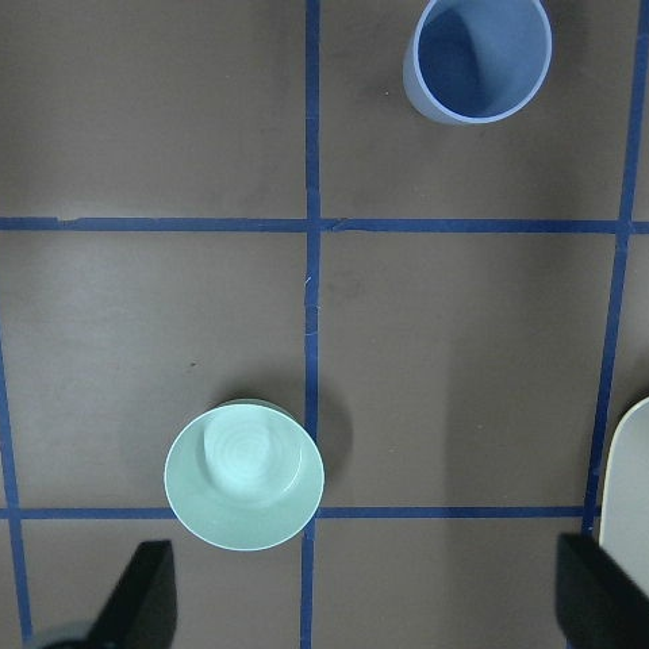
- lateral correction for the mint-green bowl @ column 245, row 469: Left.
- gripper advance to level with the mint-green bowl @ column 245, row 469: 350 mm.
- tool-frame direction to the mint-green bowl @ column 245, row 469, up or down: Down.
